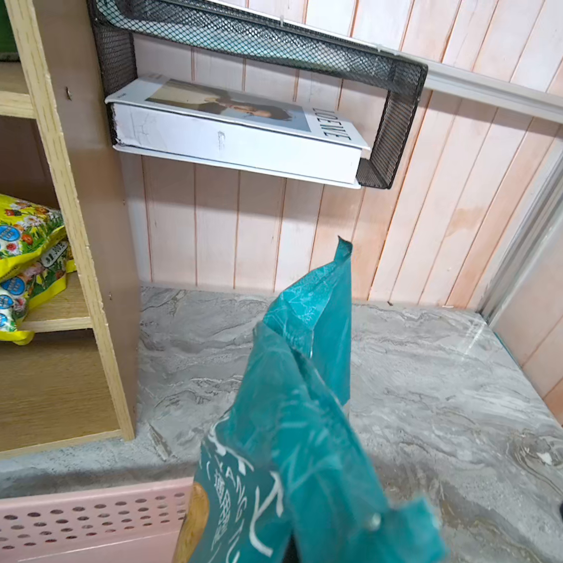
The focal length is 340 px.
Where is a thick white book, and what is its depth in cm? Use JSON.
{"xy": [176, 119], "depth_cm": 31.6}
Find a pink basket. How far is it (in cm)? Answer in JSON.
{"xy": [76, 545], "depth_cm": 29.6}
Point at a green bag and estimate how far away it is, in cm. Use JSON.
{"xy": [316, 480], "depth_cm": 7.3}
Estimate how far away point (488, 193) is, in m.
0.60
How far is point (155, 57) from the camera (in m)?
0.40
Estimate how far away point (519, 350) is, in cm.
66.1
